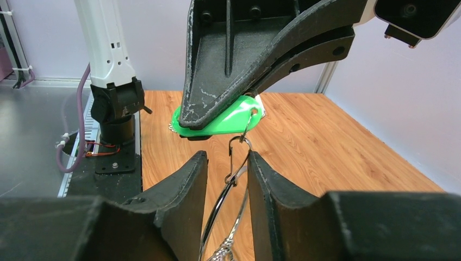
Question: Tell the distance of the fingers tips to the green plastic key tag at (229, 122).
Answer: 3.8 cm

